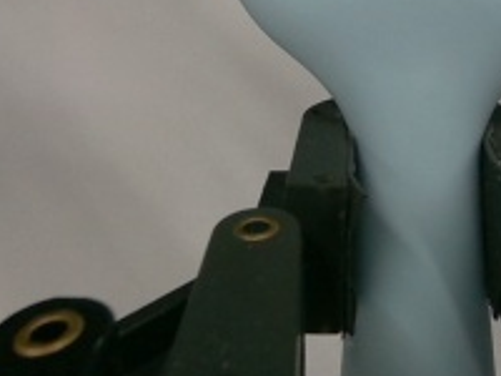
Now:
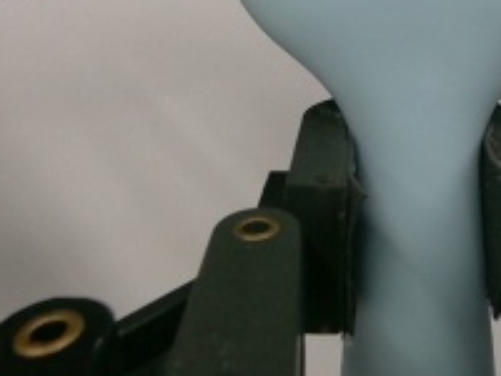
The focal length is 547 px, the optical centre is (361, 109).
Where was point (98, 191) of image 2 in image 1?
[80, 93]
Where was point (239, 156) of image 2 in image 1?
[224, 57]
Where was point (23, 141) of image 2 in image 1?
[2, 46]
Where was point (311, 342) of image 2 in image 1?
hidden
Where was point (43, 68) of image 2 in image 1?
out of view
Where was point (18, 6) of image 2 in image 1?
out of view
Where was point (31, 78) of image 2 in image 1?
out of view
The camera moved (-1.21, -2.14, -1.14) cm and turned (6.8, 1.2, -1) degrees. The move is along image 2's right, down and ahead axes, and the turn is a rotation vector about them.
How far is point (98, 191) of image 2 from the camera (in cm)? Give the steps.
In image 1: (80, 93)
Lens distortion: small
Corrected for the turn = (80, 93) rotated by (-6.8, -1.2, 1) degrees = (64, 153)
Disparity in y = 153 - 191 = -38 px
Pixels from centre = 153 - 109 = 44 px
Depth = (focal length · move down - pixels from centre · move ahead) / disparity = (547 · (-2.14) - 44 · (-1.14)) / (-38) = (-1170.58 - (-50.16)) / (-38) = -1120.42 / (-38) = 29.5 cm
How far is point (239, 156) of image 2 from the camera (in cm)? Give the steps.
In image 1: (224, 57)
Lens distortion: small
Corrected for the turn = (224, 57) rotated by (-6.8, -1.2, 1) degrees = (213, 119)
Disparity in y = 119 - 156 = -37 px
Pixels from centre = 119 - 109 = 10 px
Depth = (focal length · move down - pixels from centre · move ahead) / disparity = (547 · (-2.14) - 10 · (-1.14)) / (-37) = (-1170.58 - (-11.4)) / (-37) = -1159.18 / (-37) = 31.3 cm
